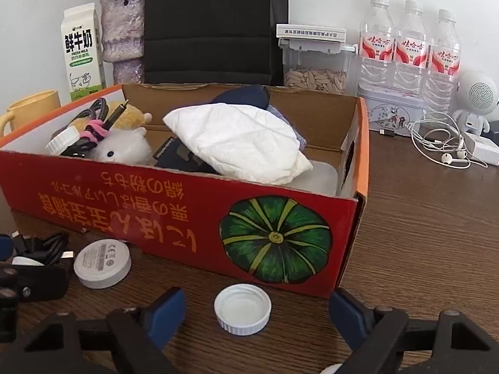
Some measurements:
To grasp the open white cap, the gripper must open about 0.030 m.
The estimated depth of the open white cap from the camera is 0.159 m.
